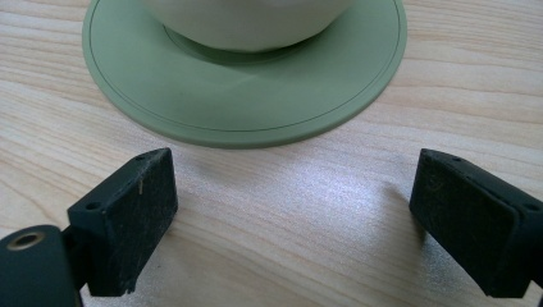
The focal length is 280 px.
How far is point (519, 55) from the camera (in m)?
0.133
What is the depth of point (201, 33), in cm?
9.9
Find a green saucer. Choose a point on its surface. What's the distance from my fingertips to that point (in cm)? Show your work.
Where the fingertips would meet: at (293, 169), depth ≈ 11.2 cm
Green saucer: at (215, 99), depth ≈ 11.5 cm
Forward = object depth - fingertip depth = 11.5 - 11.2 = 0.3 cm
Right of the fingertips ≈ -3.2 cm
Down from the fingertips ≈ -2.9 cm
Distance = √(forward² + right² + down²) = √(0.3² + (-3.2)² + (-2.9)²) = 4.3 cm
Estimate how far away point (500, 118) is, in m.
0.117
